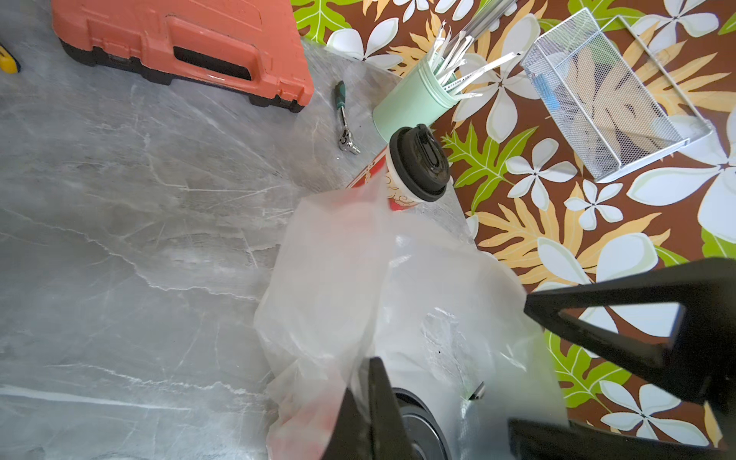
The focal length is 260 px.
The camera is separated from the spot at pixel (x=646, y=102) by 18.6 in.
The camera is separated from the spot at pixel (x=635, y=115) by 19.1 in.
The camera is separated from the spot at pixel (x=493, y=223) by 27.6 in.
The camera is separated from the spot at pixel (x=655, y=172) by 18.7 in.
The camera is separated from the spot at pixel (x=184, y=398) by 9.3 in.
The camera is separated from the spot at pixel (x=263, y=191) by 13.9 in.
